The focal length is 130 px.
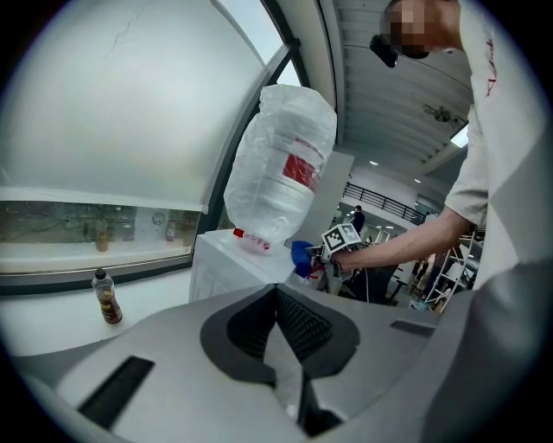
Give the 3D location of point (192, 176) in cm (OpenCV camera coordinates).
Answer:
(-50.3, -26.8, 68.5)

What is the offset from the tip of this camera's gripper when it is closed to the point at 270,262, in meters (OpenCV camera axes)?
(-0.022, 0.063, 0.240)

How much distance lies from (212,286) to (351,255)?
1.350ft

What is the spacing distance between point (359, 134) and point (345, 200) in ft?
11.673

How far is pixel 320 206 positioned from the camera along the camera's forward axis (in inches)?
57.86

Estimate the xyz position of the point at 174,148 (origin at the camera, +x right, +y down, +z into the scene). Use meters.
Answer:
(-0.527, -0.374, 0.523)

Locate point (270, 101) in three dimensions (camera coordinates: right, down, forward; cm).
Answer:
(-1.5, -30.4, 26.5)

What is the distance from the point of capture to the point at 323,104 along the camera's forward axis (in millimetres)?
268

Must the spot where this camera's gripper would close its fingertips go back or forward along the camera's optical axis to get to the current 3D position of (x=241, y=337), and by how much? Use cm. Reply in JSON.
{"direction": "back", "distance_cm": 4.7}

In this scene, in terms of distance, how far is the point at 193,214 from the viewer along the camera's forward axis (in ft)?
2.833

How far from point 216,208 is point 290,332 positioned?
0.875 metres

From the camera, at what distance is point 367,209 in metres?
4.888

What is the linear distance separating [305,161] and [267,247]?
243mm

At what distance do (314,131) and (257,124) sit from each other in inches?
5.96

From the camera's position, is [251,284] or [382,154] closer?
[251,284]

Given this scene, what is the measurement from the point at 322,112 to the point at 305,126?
7.9 cm

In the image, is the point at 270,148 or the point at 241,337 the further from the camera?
the point at 270,148

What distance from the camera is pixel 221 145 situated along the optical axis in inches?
30.28

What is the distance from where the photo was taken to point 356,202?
16.631 ft

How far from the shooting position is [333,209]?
1409 millimetres

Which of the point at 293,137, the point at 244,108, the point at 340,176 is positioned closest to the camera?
the point at 293,137

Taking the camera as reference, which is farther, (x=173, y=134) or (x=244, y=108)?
(x=244, y=108)

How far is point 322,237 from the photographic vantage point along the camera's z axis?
382mm

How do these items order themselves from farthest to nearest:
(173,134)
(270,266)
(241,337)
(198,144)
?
(198,144) > (173,134) > (270,266) > (241,337)

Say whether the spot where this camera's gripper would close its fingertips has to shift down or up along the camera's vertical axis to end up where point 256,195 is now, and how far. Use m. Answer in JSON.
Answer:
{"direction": "up", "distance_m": 0.109}

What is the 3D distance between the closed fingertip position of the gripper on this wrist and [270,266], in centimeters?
23.4

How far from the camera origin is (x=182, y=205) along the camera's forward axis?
0.694 meters
